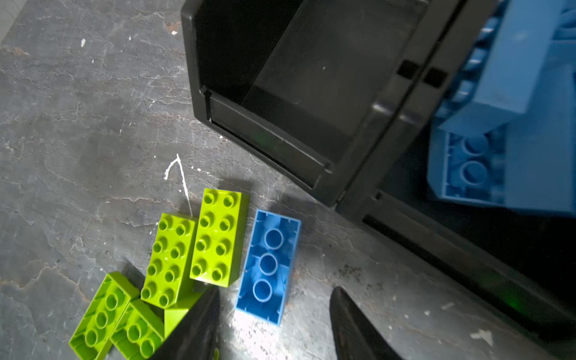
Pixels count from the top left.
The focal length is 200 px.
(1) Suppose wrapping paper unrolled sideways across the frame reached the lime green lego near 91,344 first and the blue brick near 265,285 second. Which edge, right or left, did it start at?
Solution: Left
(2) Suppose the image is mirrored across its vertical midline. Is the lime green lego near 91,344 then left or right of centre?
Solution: Right
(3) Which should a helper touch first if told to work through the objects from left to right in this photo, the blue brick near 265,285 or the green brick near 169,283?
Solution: The green brick
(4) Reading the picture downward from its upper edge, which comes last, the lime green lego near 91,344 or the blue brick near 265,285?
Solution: The lime green lego
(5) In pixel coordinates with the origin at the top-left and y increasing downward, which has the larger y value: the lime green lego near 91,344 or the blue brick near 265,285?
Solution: The lime green lego
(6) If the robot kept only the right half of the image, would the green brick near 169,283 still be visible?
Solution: No
